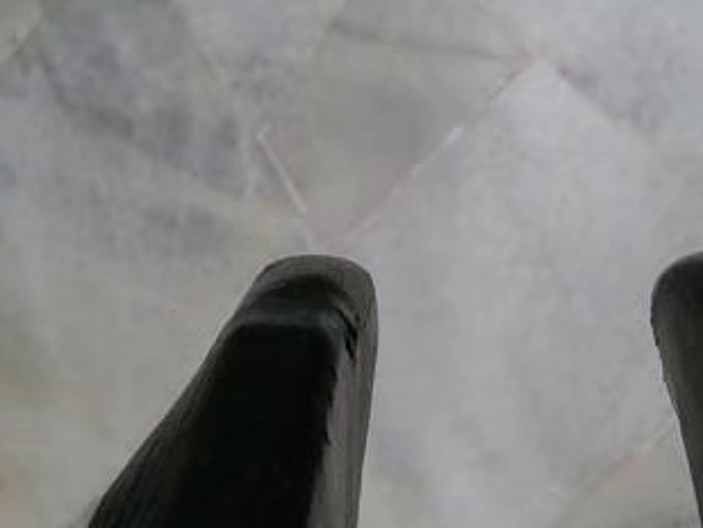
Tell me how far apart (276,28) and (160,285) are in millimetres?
223

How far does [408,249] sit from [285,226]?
0.095 m

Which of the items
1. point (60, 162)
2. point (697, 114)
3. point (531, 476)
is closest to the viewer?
point (697, 114)

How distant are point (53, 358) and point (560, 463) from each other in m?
0.429

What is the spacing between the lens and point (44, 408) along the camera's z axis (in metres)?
0.811

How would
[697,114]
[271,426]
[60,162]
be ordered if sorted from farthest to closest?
[60,162]
[697,114]
[271,426]

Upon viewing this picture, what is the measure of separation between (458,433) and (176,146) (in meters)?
0.301

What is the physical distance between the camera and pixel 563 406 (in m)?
0.633

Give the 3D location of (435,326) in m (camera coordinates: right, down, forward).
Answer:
(0.062, 0.044, 0.658)

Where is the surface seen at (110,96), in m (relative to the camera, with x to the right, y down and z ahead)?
(-0.184, -0.130, 0.730)

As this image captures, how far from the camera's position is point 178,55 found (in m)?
0.698

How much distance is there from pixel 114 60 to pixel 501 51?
0.305 metres

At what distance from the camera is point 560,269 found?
616mm

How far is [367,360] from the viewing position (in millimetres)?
96

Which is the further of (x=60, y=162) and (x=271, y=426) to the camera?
(x=60, y=162)

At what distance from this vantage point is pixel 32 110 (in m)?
0.763

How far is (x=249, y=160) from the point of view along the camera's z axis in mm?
688

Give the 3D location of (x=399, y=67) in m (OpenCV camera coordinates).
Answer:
(0.034, -0.137, 0.633)

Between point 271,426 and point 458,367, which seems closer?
point 271,426

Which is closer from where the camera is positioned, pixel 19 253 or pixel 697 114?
pixel 697 114

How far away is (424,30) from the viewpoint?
2.042ft

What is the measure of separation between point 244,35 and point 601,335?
33.3 centimetres

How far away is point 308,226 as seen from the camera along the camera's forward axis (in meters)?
0.677
